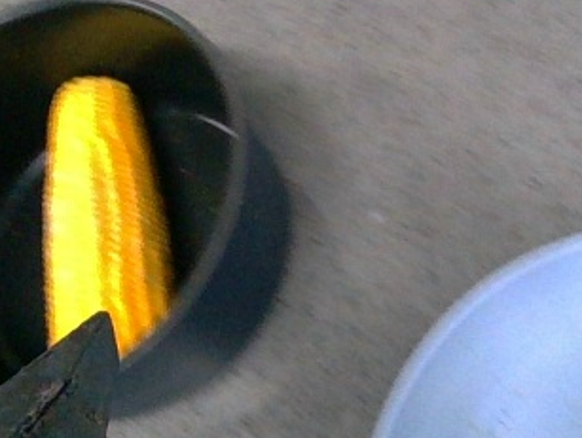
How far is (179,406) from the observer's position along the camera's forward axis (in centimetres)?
33.1

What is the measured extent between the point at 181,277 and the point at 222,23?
0.14 m

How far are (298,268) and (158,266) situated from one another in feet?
0.20

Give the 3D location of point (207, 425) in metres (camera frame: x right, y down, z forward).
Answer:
(-0.034, 0.086, 0.325)

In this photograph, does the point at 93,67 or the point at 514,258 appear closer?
the point at 514,258

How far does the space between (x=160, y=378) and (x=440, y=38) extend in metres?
0.20

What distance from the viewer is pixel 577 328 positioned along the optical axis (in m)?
0.29

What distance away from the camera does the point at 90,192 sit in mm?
321

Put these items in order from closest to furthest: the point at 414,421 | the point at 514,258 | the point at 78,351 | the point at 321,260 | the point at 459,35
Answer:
the point at 78,351 → the point at 414,421 → the point at 514,258 → the point at 321,260 → the point at 459,35

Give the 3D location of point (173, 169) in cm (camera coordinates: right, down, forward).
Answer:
(-5.6, -2.4, 36.6)

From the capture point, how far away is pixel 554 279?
0.28 meters

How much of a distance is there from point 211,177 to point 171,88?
0.150ft

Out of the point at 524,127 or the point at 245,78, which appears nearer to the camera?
the point at 524,127

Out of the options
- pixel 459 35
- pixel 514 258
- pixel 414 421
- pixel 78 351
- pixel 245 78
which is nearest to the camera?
pixel 78 351

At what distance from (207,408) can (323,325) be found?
0.06 meters

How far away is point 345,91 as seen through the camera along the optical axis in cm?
36.3

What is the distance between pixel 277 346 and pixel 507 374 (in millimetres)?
97

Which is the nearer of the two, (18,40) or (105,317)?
(105,317)

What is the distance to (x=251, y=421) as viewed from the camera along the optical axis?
1.049ft

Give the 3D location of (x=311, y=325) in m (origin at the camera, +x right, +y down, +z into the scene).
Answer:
(0.009, 0.045, 0.326)

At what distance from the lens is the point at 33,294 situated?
362 millimetres

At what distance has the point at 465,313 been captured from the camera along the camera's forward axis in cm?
27.8

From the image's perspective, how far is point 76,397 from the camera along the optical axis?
0.09 metres
